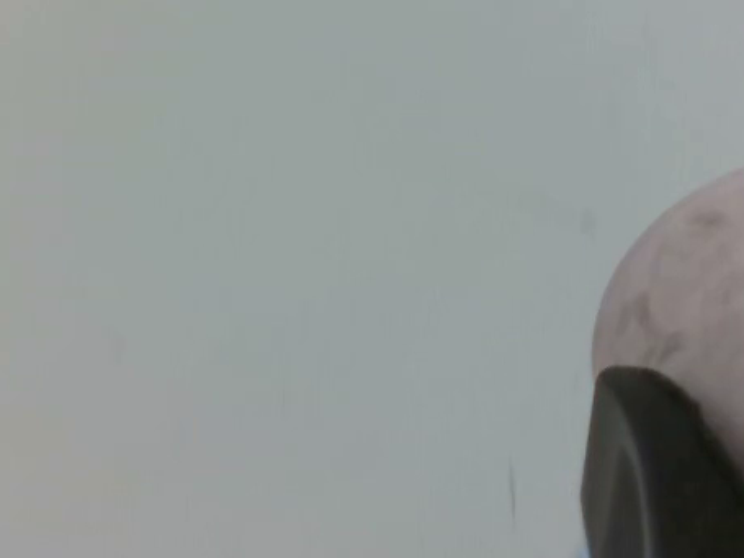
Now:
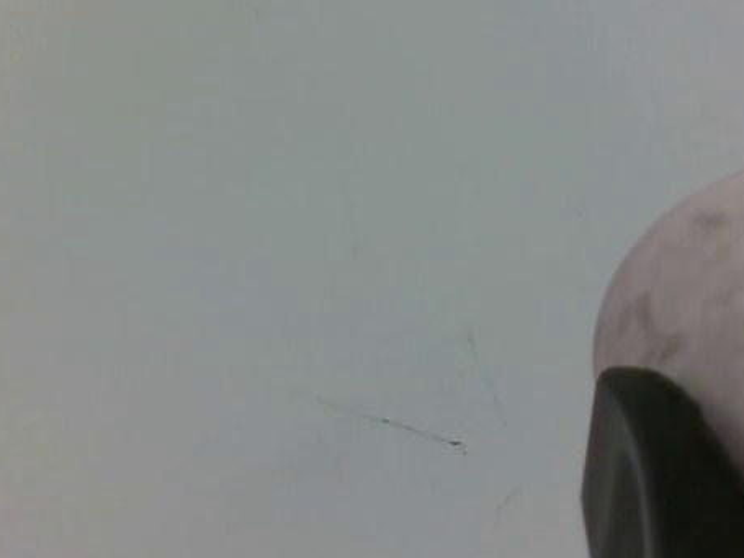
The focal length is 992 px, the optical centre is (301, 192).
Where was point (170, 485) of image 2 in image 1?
[327, 227]
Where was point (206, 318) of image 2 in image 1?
[364, 74]
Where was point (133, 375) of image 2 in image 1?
[293, 126]
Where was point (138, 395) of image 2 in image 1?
[297, 145]
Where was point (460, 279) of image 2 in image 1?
[621, 40]
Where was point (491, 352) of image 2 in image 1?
[646, 115]
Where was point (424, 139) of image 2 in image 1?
out of view
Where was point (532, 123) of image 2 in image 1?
out of view
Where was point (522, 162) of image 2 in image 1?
out of view
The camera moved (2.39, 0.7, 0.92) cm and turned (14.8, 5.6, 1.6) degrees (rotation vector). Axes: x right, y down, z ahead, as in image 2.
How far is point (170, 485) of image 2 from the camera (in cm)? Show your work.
Same point in image 1: (327, 227)
Lens distortion: small
Without the rotation = (327, 227) rotated by (-14.8, -5.6, -1.6) degrees = (233, 493)
Shift in x = 233 - 170 = 63 px
Pixels from centre = 233 - 301 = -68 px
Depth = (focal length · move right - pixels from centre · move ahead) / shift = (992 · 2.39 - (-68) · 0.92) / 63 = (2370.88 - (-62.56)) / 63 = 2433.44 / 63 = 38.6 cm
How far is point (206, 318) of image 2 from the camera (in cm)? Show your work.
Same point in image 1: (364, 74)
Lens distortion: small
Without the rotation = (364, 74) rotated by (-14.8, -5.6, -1.6) degrees = (267, 332)
Shift in x = 267 - 206 = 61 px
Pixels from centre = 267 - 301 = -34 px
Depth = (focal length · move right - pixels from centre · move ahead) / shift = (992 · 2.39 - (-34) · 0.92) / 61 = (2370.88 - (-31.28)) / 61 = 2402.16 / 61 = 39.4 cm
